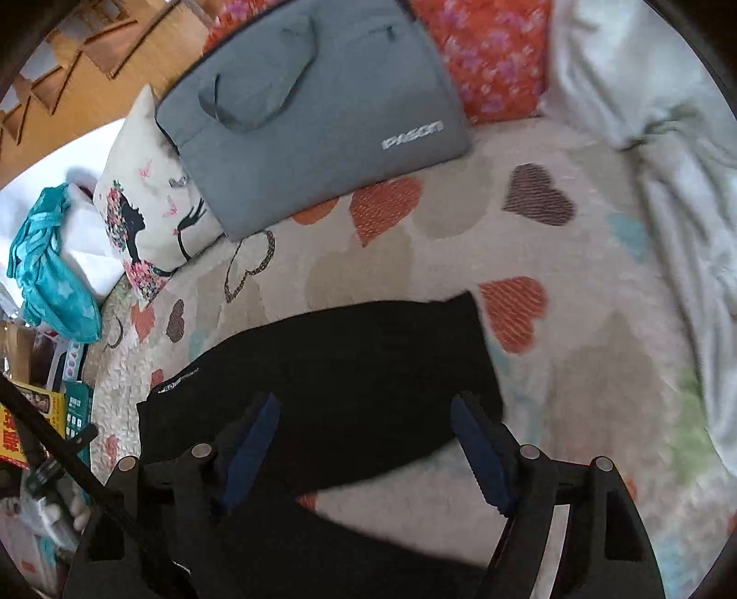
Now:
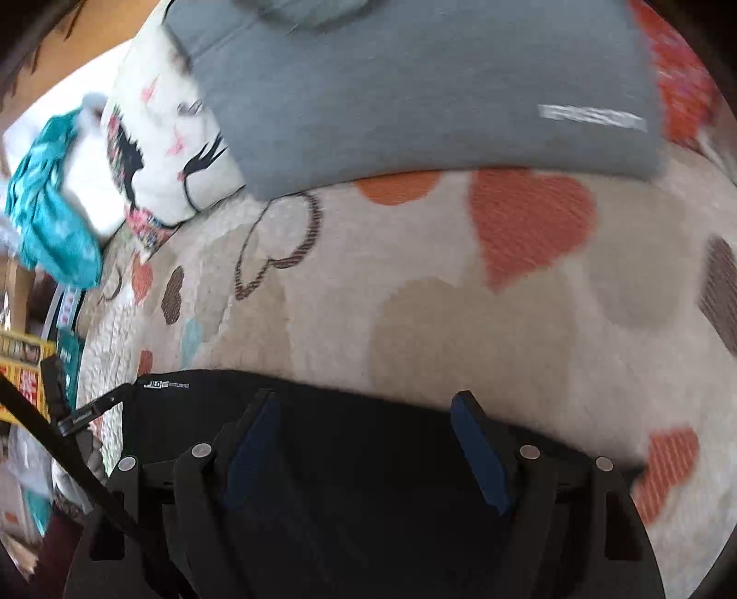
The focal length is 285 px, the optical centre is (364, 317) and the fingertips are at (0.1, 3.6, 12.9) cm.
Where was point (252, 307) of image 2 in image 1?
[238, 302]
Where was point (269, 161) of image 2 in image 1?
[237, 213]
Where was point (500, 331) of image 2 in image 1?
[369, 263]
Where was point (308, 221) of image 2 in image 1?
[267, 245]
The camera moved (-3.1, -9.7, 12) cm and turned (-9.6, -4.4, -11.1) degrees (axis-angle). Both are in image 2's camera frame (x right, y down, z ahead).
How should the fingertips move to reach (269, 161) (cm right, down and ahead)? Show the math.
Same point in image 1: (237, 213)
Lens distortion: too large to triangulate
Depth ≈ 22.6 cm
Right of the camera ≈ -8.9 cm
Down from the camera ≈ -14.6 cm
Offset = (right, down, depth) - fingertips = (-8.9, -14.6, 22.6) - (0.1, 3.6, 12.9) = (-9.0, -18.2, 9.7) cm
Between the fingers? no
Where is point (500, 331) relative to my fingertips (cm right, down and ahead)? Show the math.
Same point in image 1: (369, 263)
Lens distortion: small
With the camera's turn undone = (369, 263) rotated by (9.6, 4.4, 11.1) degrees = (407, 216)
Disparity in y = 216 - 331 = -115 px
Pixels from centre = 216 - 317 = -101 px
Depth = (focal length · move down - pixels from centre · move ahead) / disparity = (285 · (-9.7) - (-101) · 12) / (-115) = (-2764.5 - (-1212)) / (-115) = -1552.5 / (-115) = 13.5 cm
Right of the camera ≈ 7.0 cm
Down from the camera ≈ 0.7 cm
Offset = (right, down, depth) - fingertips = (7.0, 0.7, 13.5) - (0.1, 3.6, 12.9) = (6.9, -2.9, 0.6) cm
Between the fingers? no
